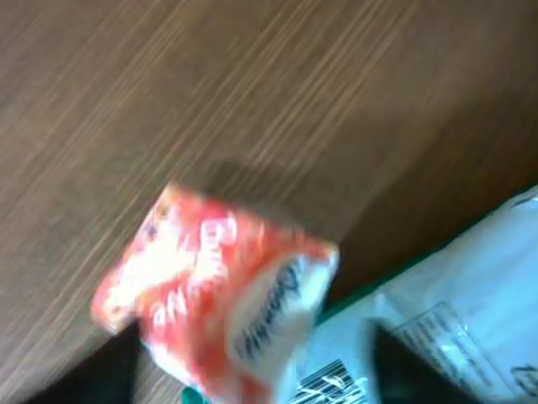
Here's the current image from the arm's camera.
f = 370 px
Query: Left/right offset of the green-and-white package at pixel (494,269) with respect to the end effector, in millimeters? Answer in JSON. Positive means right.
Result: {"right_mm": 76}
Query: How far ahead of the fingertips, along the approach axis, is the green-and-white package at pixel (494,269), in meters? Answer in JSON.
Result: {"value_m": 0.024}
